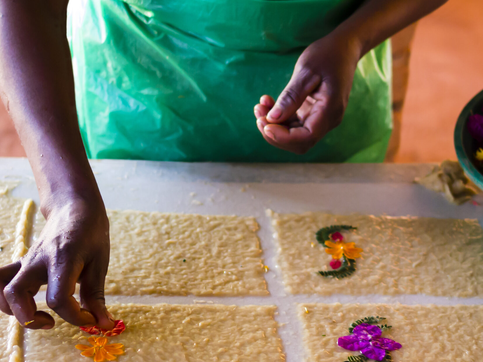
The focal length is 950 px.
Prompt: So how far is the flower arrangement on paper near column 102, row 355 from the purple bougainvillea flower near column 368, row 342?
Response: I get 25.7cm.

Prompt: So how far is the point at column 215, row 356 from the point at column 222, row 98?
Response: I get 39.7cm.

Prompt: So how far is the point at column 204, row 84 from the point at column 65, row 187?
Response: I get 31.7cm.

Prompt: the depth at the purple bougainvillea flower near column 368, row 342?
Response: Somewhere near 93.2cm.

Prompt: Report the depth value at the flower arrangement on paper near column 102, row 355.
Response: Its depth is about 88.6cm.

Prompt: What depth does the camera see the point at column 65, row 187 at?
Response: The depth is 90.8cm.

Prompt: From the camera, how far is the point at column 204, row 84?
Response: The point at column 204, row 84 sits about 117.1cm away.

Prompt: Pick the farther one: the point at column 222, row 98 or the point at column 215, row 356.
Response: That would be the point at column 222, row 98.

